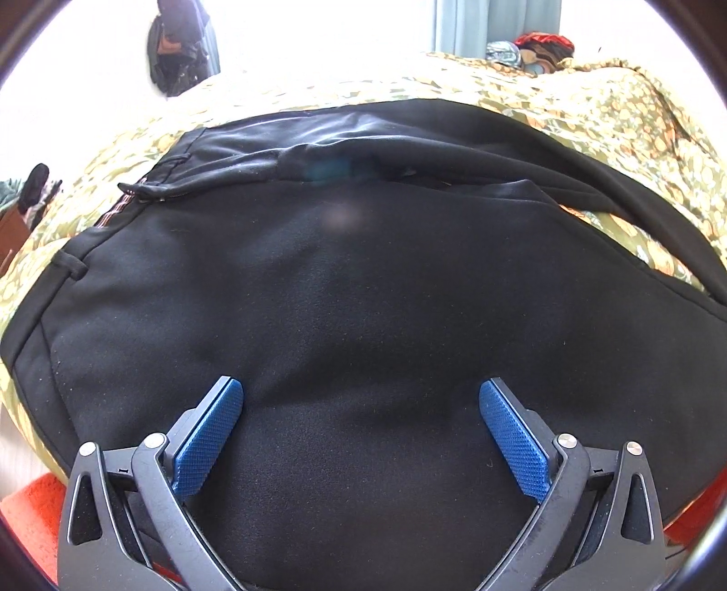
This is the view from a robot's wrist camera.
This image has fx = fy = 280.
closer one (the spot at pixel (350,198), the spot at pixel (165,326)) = the spot at pixel (165,326)
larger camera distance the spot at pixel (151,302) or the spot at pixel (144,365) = the spot at pixel (151,302)
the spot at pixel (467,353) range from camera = 108 millimeters
